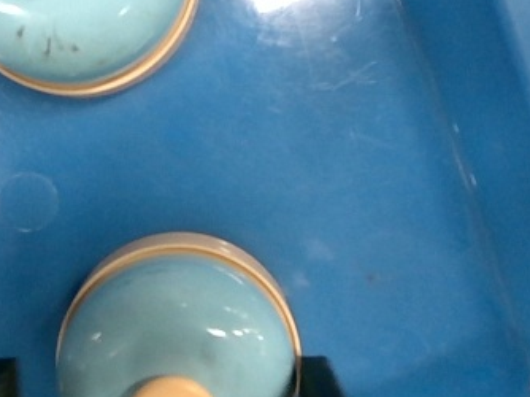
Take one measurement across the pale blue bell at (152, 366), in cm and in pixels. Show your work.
True span: about 5.7 cm
Edge pixels: (56, 366), (299, 366)
Span in the image = 299 - 56 = 243 px
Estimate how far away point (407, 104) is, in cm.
16.8
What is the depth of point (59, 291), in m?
0.172
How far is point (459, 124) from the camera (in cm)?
16.4
